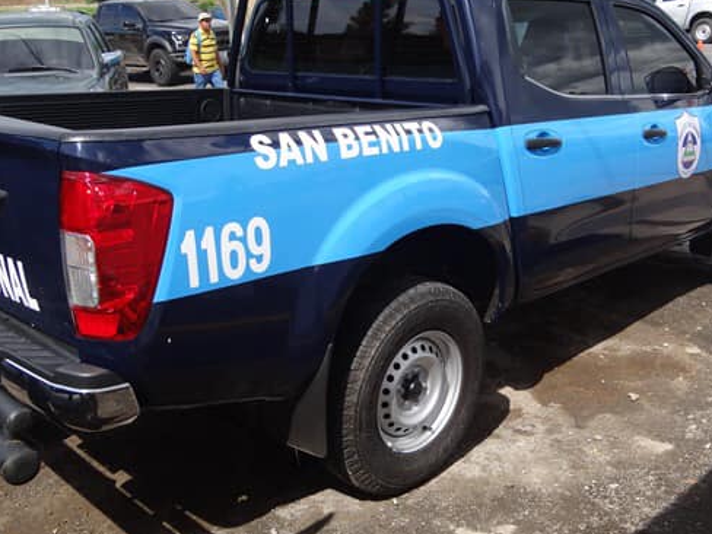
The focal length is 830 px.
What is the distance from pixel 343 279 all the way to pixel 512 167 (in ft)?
3.38

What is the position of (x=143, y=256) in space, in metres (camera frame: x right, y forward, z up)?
(-0.61, 2.41, 0.03)

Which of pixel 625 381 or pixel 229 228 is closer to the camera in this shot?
pixel 229 228

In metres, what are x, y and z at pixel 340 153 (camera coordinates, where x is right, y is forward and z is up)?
(-0.05, 2.80, 0.38)

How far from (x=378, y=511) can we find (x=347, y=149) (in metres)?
1.42

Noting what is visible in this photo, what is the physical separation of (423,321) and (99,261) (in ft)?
4.19

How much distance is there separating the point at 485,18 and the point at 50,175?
193 cm

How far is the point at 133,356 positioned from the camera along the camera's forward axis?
2.49 m

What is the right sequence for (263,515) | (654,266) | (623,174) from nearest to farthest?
(263,515) < (623,174) < (654,266)

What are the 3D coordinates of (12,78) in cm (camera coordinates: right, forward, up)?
(-350, 859, 193)

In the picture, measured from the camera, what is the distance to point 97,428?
8.09 ft

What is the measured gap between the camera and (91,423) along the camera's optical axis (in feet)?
8.04

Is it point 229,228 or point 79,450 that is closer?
point 229,228

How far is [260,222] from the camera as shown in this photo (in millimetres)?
2597

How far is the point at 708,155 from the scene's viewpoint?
4736 mm

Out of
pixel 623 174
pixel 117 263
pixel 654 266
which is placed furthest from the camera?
pixel 654 266

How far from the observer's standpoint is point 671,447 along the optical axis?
360 cm

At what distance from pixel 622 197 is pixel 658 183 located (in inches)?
15.1

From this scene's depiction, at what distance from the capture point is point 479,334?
3.46m

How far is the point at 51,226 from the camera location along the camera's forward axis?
251cm

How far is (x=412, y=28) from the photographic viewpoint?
378cm

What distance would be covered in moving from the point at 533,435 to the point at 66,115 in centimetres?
276

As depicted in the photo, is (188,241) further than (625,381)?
No
